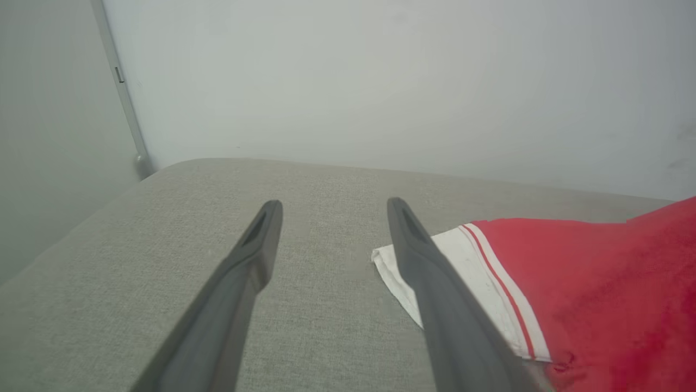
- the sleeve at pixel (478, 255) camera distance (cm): 26
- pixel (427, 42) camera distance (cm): 55
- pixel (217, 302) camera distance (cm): 6
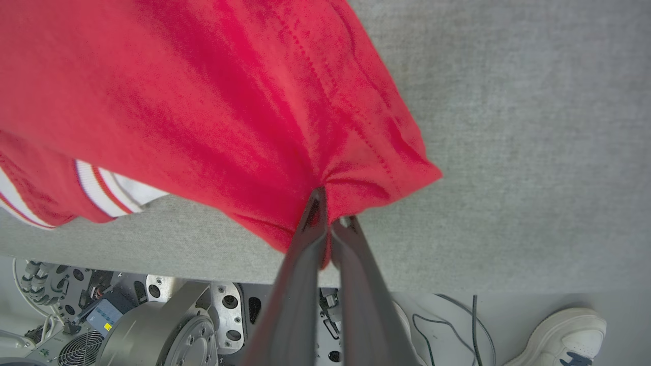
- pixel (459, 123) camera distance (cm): 10
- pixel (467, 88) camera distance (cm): 10
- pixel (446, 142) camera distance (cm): 11
